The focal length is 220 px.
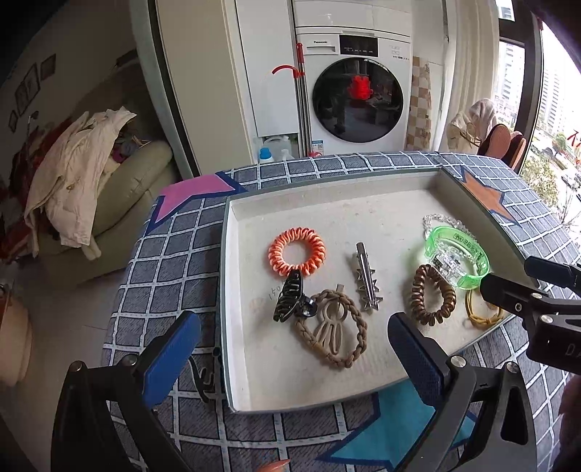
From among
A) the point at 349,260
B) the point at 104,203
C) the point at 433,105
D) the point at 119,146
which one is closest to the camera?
the point at 349,260

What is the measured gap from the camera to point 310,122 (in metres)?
0.949

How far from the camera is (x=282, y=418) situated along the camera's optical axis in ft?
0.407

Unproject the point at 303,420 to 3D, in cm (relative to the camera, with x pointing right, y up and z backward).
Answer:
(0.7, -12.0, -12.2)

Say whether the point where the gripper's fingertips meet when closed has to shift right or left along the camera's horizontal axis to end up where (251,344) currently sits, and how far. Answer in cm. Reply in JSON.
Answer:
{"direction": "left", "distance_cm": 3.2}

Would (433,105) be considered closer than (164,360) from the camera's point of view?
No

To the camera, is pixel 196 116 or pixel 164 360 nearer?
pixel 164 360

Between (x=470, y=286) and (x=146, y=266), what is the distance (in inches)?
13.68

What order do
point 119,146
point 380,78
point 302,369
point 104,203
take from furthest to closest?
point 380,78 → point 119,146 → point 104,203 → point 302,369

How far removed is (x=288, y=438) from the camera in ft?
0.370

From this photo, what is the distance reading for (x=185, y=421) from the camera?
4.78 inches

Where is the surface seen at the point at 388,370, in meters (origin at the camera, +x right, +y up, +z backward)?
(0.070, -0.090, -0.136)

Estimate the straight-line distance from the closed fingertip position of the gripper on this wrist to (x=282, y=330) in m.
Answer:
0.049

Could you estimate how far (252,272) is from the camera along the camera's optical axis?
209 millimetres

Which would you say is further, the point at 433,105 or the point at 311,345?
the point at 433,105

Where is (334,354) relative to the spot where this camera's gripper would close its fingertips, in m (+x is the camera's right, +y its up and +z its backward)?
(0.031, -0.043, -0.020)

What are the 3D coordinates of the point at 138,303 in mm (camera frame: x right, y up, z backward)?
(-169, -61, -199)

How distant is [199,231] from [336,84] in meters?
1.045

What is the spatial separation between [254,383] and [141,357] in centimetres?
10.2

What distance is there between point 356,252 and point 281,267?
7.4 cm

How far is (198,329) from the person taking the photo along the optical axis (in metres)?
0.106

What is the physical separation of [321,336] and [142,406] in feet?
0.442

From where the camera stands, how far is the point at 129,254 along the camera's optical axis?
779 millimetres

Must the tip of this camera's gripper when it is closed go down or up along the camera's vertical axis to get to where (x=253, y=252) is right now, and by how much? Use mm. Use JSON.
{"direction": "up", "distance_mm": 30}

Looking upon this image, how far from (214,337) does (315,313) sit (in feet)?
0.282

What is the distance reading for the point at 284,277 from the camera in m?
0.200

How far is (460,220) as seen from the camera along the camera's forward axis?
225 mm
